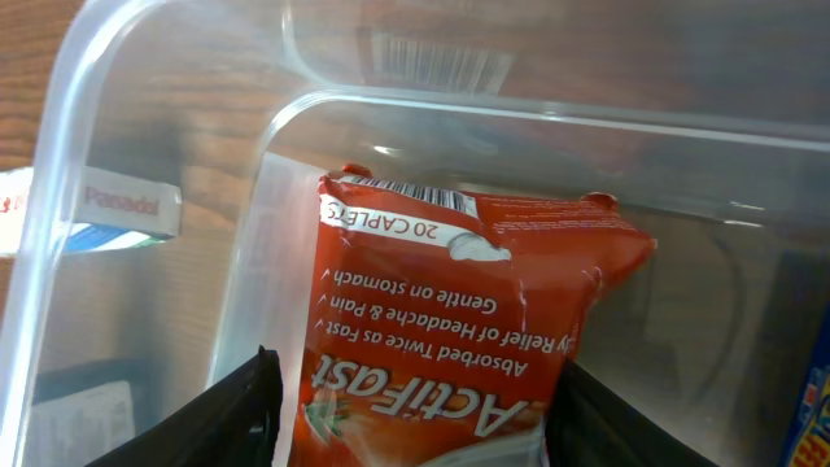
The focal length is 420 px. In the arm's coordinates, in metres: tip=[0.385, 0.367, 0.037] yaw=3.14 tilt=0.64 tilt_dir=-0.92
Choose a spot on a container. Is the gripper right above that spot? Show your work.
Container: at (646, 99)
Going straight down, the gripper lands at: (410, 386)
Error right in the image ~ 0.053 m
Error up in the image ~ 0.074 m
Image right, in the arm's axes = (cos(yaw), sin(yaw)) = (cos(3.14), sin(3.14)) = (-1.000, 0.002)
Image up, in the arm's axes = (-sin(yaw), cos(yaw)) = (-0.002, -1.000)
Move = error right * image right + error up * image up = 0.053 * (-1.000, 0.002) + 0.074 * (-0.002, -1.000) = (-0.053, -0.074) m
New position = tip + move = (0.385, 0.367) + (-0.053, -0.074) = (0.332, 0.293) m
Length of the move = sqrt((-0.053)**2 + (-0.074)**2) = 0.091 m
Lined up (within 0.02 m)? 0.091 >= 0.02, so no
